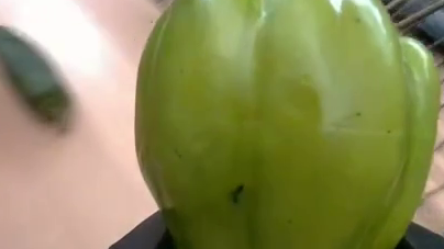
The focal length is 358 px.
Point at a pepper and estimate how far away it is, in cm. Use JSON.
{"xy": [286, 158], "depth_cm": 7.3}
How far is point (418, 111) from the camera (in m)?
0.079
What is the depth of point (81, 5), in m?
0.389
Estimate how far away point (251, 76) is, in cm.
7.1
